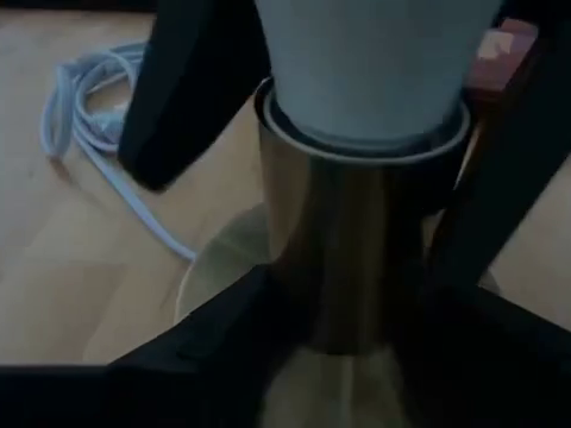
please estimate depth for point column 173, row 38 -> Roughly 7.1 centimeters from the viewpoint.
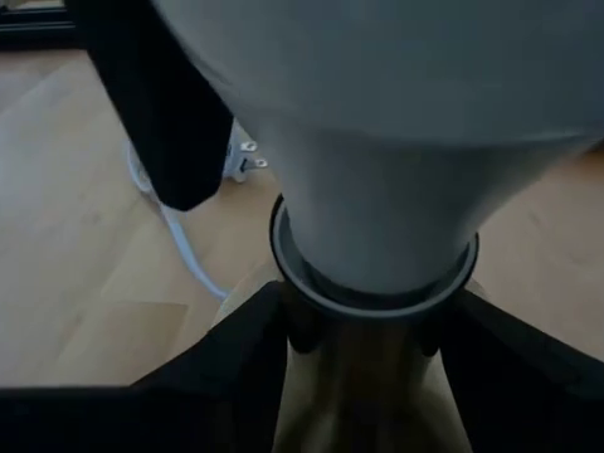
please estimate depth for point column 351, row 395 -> Roughly 9.5 centimeters from the viewpoint.
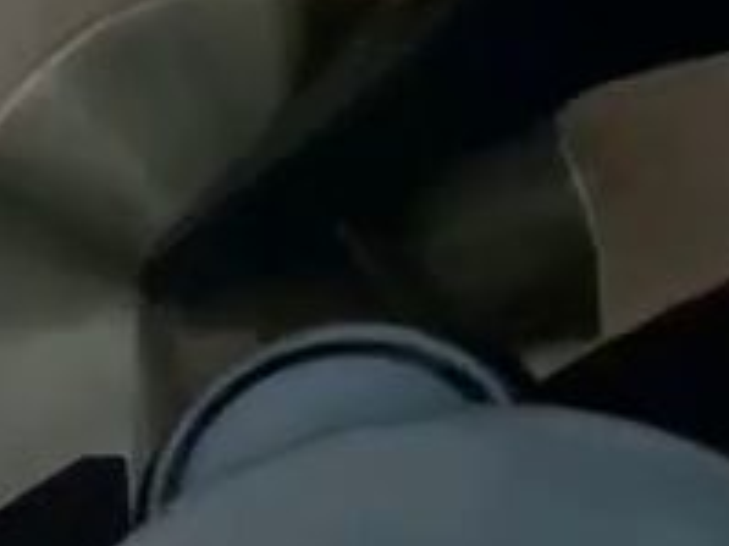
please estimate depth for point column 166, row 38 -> Roughly 16.6 centimeters from the viewpoint.
